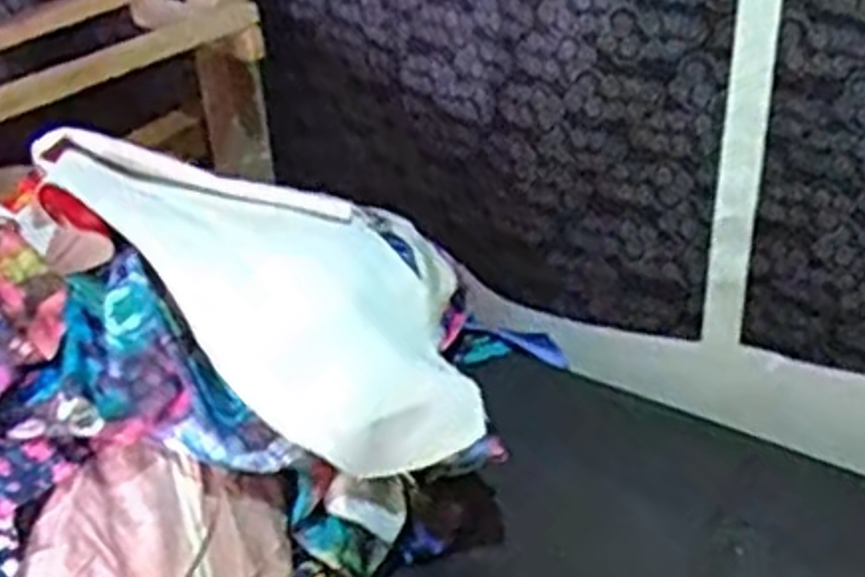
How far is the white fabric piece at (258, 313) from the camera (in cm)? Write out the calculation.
Endpoints: (67, 128), (414, 472)
True size ≈ 31.0 cm
Size in the image = √((414 − 67)² + (472 − 128)²) = 489 px
Focal length ≈ 1120 px
Distance from the camera = focal length × true size ÷ size in the image = 1120 × 31.0 ÷ 489 = 71.0 cm
